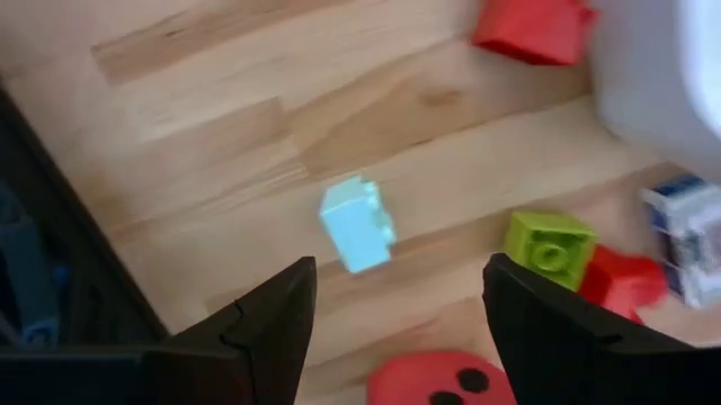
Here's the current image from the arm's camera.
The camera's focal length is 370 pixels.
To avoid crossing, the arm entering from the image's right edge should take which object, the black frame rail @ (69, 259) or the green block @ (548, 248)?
The green block
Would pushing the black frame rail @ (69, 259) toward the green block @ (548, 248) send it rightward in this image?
Yes
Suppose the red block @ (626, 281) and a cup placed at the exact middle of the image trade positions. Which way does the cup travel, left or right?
Right
